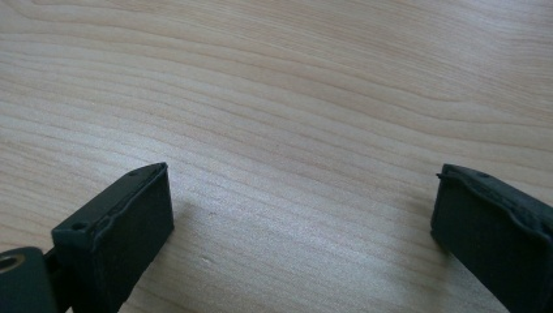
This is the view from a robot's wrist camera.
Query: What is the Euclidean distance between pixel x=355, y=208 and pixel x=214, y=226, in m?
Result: around 0.051 metres
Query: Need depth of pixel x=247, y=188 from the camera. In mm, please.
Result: around 107 millimetres
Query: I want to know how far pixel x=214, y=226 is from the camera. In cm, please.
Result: around 10.1 centimetres
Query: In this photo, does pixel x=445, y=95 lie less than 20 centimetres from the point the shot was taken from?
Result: yes
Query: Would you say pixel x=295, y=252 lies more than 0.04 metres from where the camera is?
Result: yes
